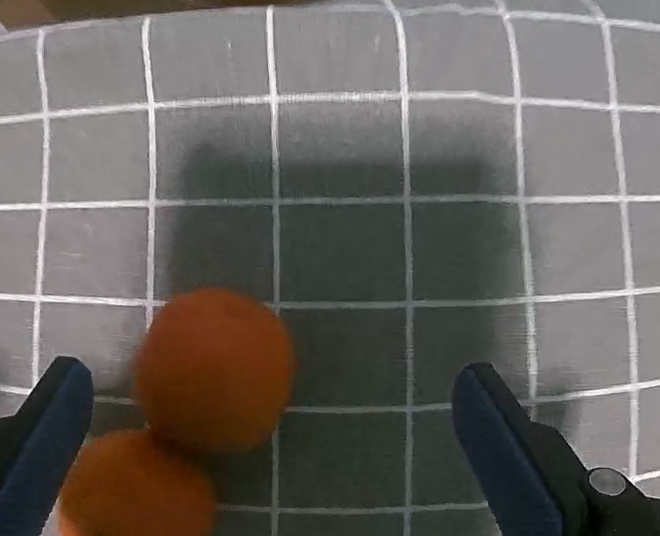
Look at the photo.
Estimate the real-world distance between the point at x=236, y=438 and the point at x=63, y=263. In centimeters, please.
around 8.7 cm
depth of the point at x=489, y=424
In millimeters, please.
around 96 mm
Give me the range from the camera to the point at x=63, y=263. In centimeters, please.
around 16.6 cm
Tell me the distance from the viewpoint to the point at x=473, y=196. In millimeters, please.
around 168 mm
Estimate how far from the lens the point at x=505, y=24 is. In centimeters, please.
around 16.3 cm
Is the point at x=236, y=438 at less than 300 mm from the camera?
yes
